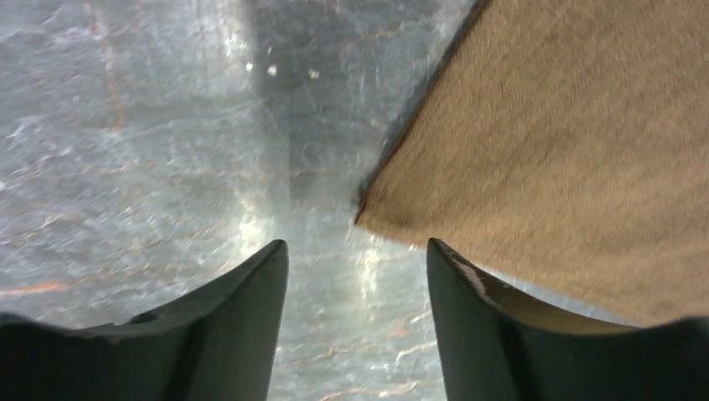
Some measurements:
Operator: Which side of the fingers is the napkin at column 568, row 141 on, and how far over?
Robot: I'd say 8.5 cm to the right.
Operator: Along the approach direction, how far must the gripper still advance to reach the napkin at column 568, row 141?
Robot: It's 2.8 cm.
